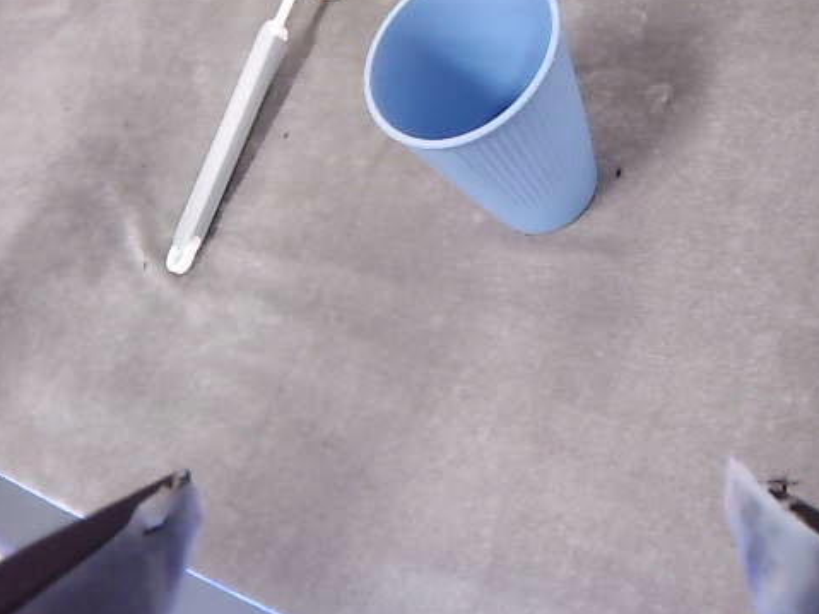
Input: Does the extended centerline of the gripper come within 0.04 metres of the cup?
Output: Nope
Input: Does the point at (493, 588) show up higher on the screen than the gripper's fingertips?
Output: Nope.
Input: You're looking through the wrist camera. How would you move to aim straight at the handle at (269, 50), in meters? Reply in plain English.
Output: I'd say 0.122 metres to the left and 0.068 metres up.
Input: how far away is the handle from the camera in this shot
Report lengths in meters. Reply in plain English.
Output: Roughly 0.476 metres.
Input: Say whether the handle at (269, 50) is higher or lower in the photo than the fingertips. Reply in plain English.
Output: In the photo, the handle at (269, 50) appears higher than the fingertips.
